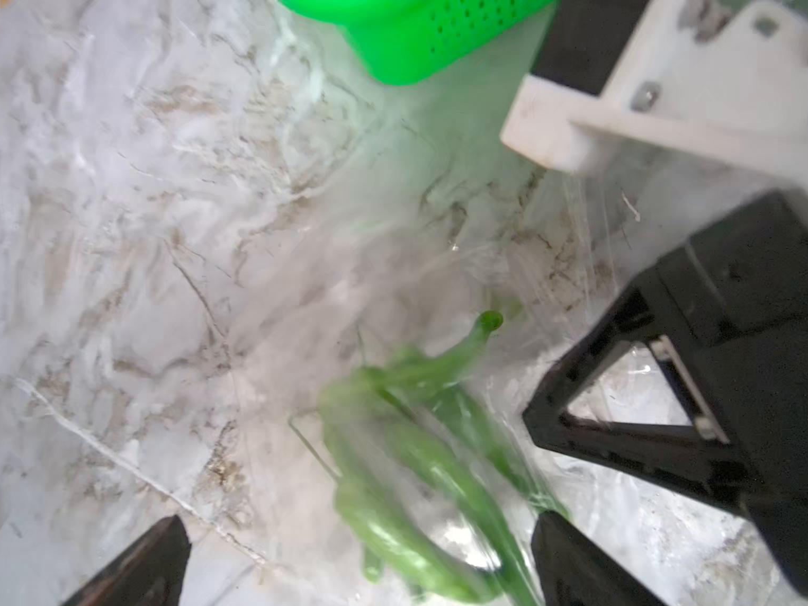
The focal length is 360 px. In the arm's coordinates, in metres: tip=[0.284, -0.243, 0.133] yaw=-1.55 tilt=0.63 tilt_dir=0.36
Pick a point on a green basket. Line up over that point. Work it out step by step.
Green basket: pixel (407, 38)
Where the gripper would land: (409, 444)
Offset right in the image: about 0.009 m
Offset up in the image: about 0.201 m
Image right, in the arm's axes = (cos(yaw), sin(yaw)) = (cos(-1.55), sin(-1.55)) = (0.021, -1.000)
Image up, in the arm's axes = (-sin(yaw), cos(yaw)) = (1.000, 0.021)
Move = offset right * image right + offset up * image up = 0.009 * (0.021, -1.000) + 0.201 * (1.000, 0.021) = (0.201, -0.005) m
Target = tip + move = (0.284, -0.243) + (0.201, -0.005) = (0.485, -0.248) m
Length of the move = sqrt(0.201^2 + (-0.005)^2) = 0.201 m
Lined up already (within 0.02 m)? 0.201 >= 0.02, so no
